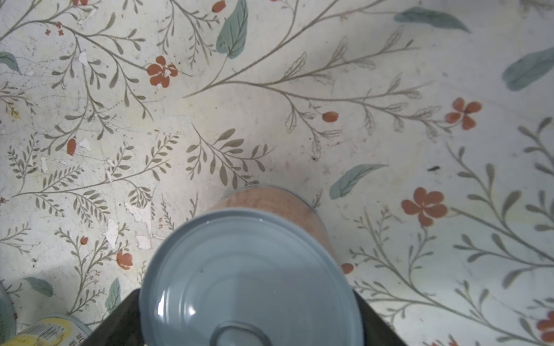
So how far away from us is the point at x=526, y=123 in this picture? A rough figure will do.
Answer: 13 cm
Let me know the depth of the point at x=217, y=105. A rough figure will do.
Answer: 14 cm
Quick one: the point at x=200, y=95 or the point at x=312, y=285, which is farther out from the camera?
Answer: the point at x=200, y=95
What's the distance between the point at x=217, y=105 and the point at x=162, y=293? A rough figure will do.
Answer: 10 cm
